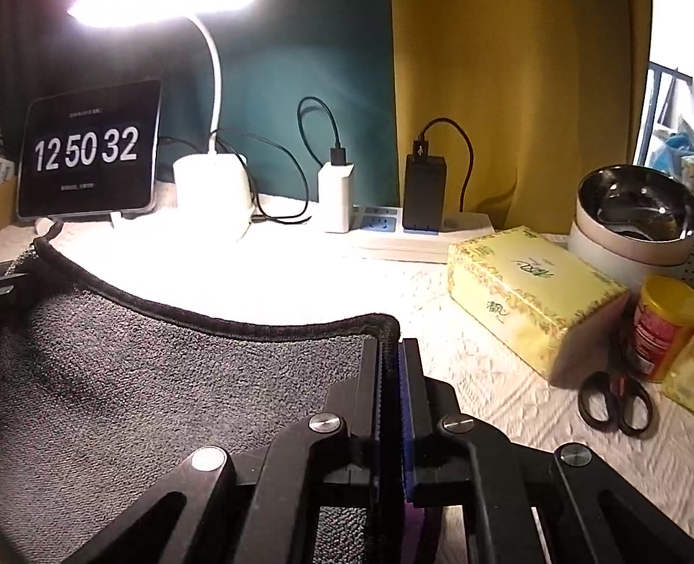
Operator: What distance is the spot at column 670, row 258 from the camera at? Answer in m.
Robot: 0.210
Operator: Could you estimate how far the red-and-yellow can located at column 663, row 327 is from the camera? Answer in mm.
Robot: 189
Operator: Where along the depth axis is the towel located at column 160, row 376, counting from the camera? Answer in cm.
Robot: 16.4
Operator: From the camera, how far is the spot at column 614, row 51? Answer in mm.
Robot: 237
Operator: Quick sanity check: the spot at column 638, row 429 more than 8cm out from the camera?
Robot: yes
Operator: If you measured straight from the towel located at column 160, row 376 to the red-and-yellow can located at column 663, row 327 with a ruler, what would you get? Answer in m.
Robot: 0.304
